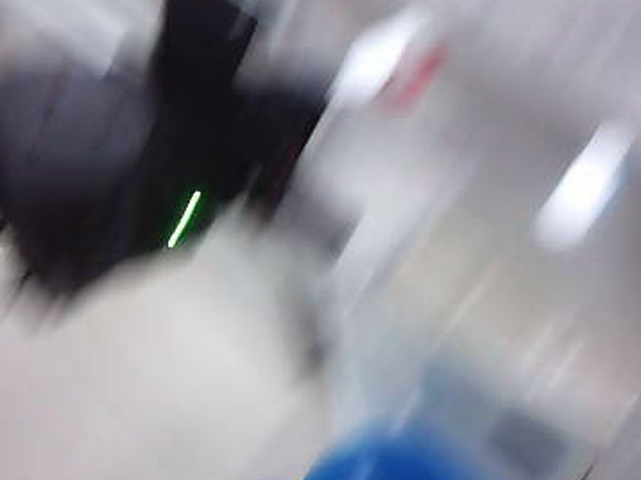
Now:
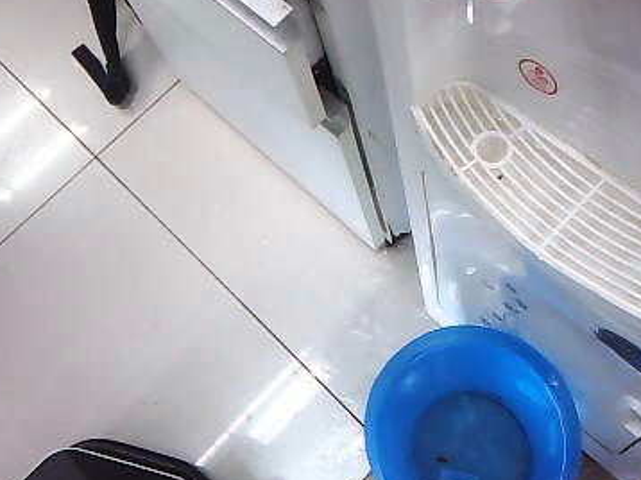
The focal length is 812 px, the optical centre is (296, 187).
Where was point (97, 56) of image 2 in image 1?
hidden
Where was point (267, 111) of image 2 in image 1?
hidden
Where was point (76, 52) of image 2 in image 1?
hidden
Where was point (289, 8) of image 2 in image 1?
hidden
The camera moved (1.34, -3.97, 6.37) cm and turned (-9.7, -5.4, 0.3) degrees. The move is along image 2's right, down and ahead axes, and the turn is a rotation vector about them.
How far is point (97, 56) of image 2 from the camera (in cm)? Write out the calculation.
In image 1: hidden, so can't triangulate
Depth by eye ≈ 138.2 cm
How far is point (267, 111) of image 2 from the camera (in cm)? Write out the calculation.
In image 1: hidden, so can't triangulate
Depth by eye ≈ 90.9 cm
